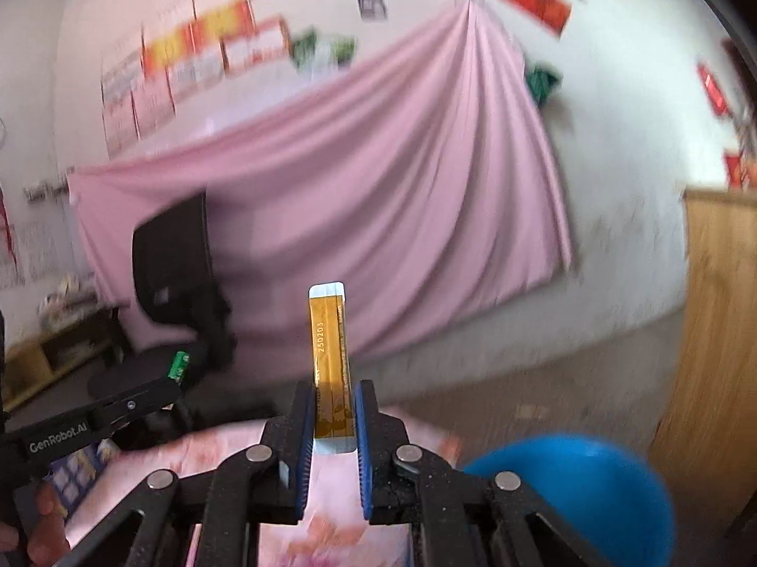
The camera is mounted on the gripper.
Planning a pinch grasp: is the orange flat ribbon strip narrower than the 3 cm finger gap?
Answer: Yep
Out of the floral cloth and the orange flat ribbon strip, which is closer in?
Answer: The orange flat ribbon strip
